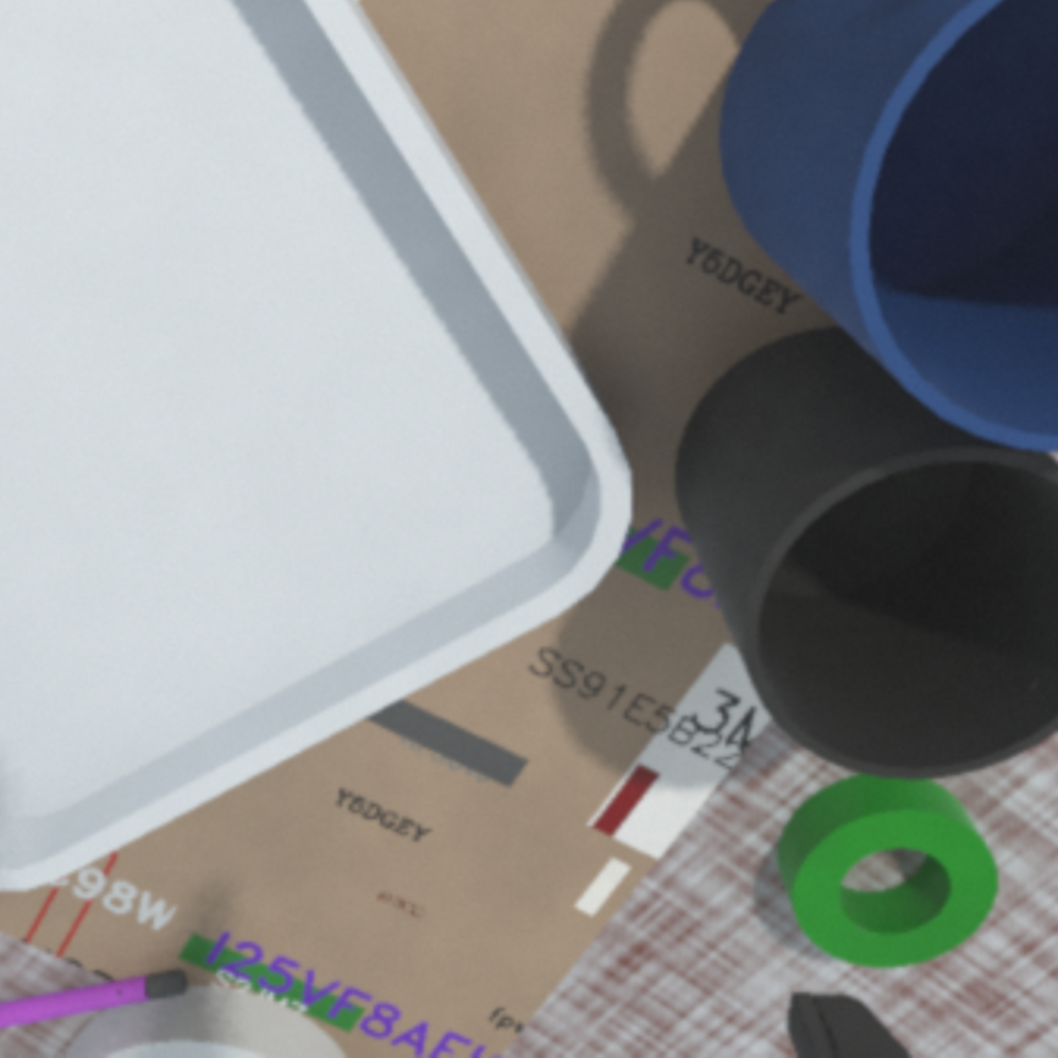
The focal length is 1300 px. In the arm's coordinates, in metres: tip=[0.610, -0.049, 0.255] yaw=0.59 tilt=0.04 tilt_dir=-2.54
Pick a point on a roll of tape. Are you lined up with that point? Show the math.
Roll of tape: at (902, 908)
Where the gripper would land: (405, 320)
Error right in the picture: about 0.155 m
Error up in the picture: about -0.182 m
Picture right, in the arm's axes = (cos(yaw), sin(yaw)) = (cos(0.59), sin(0.59)) = (0.831, 0.556)
Picture up, in the arm's axes = (-sin(yaw), cos(yaw)) = (-0.556, 0.831)
Move = error right * picture right + error up * picture up = 0.155 * (0.831, 0.556) + (-0.182) * (-0.556, 0.831) = (0.230, -0.065) m
New position = tip + move = (0.610, -0.049) + (0.230, -0.065) = (0.840, -0.114) m
Length of the move = sqrt(0.230^2 + (-0.065)^2) = 0.239 m
Lined up (within 0.02 m)? 0.239 >= 0.02, so no
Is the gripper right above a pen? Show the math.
Pen: at (64, 1003)
Where the gripper would land: (405, 320)
Error right in the picture: about -0.111 m
Error up in the picture: about -0.237 m
Picture right, in the arm's axes = (cos(yaw), sin(yaw)) = (cos(0.59), sin(0.59)) = (0.831, 0.556)
Picture up, in the arm's axes = (-sin(yaw), cos(yaw)) = (-0.556, 0.831)
Move = error right * picture right + error up * picture up = -0.111 * (0.831, 0.556) + (-0.237) * (-0.556, 0.831) = (0.040, -0.259) m
New position = tip + move = (0.610, -0.049) + (0.040, -0.259) = (0.650, -0.308) m
Length of the move = sqrt(0.040^2 + (-0.259)^2) = 0.262 m
Lined up (within 0.02 m)? 0.262 >= 0.02, so no
